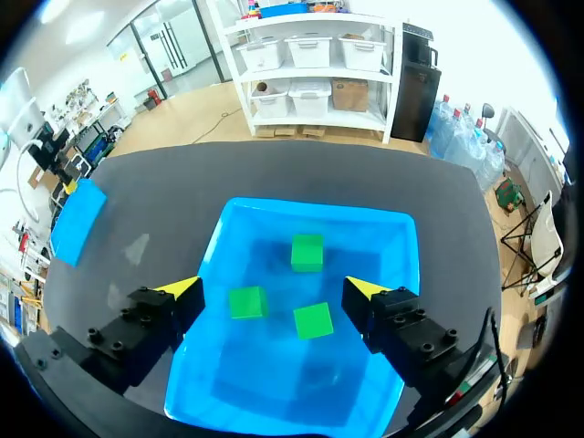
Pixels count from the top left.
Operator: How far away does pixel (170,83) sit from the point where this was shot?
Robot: 289.8 cm
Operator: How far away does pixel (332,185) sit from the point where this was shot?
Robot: 25.6 cm
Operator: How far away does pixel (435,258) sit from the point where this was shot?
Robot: 17.4 cm
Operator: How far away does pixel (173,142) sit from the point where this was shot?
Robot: 186.1 cm
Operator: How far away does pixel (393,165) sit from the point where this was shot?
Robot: 25.9 cm
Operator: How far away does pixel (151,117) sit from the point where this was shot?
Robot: 273.5 cm
